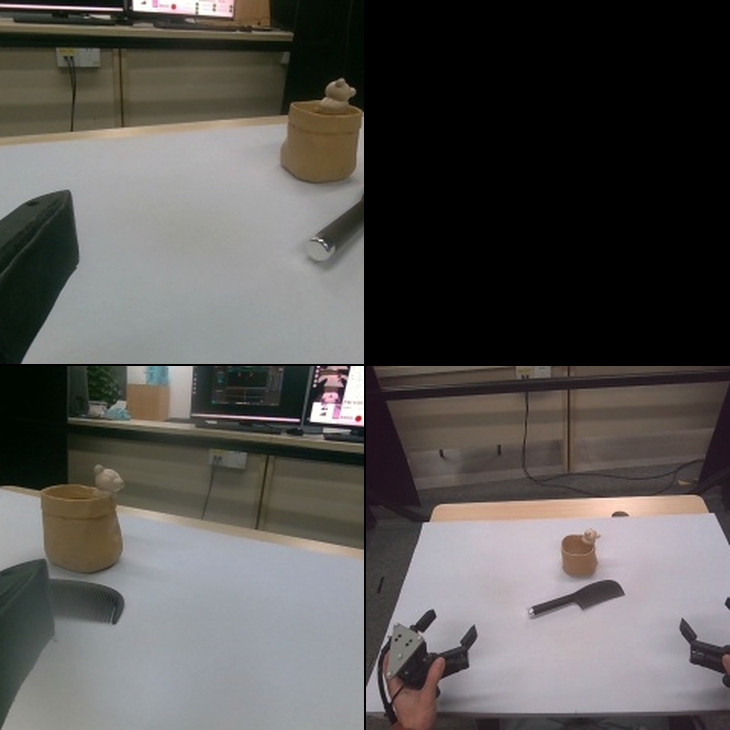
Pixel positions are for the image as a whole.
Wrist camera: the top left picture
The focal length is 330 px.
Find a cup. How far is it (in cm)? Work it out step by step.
Location: (321, 140)
Opposite edges: (287, 138), (358, 148)
Size in pixels = √((358 - 287)² + (148 - 138)²) = 72 px
True size ≈ 7.7 cm
Depth = focal length × true size / size in pixels = 330 × 7.7 / 72 = 35.3 cm
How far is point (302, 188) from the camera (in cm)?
35.7
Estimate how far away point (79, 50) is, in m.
1.299
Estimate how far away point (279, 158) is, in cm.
42.3
